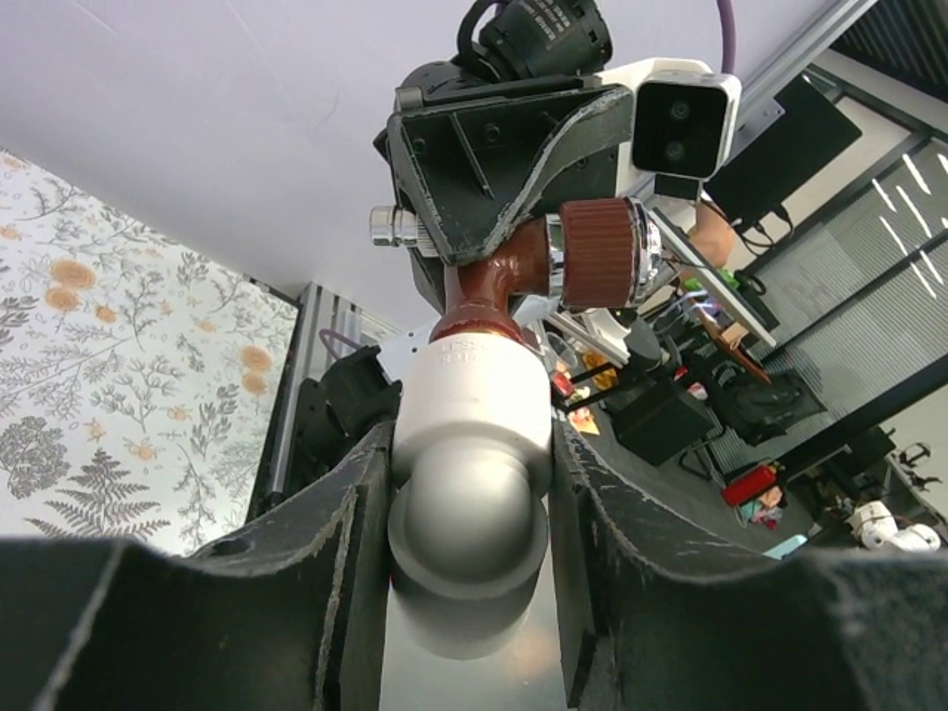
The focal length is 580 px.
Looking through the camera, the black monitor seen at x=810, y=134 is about 0.852 meters away.
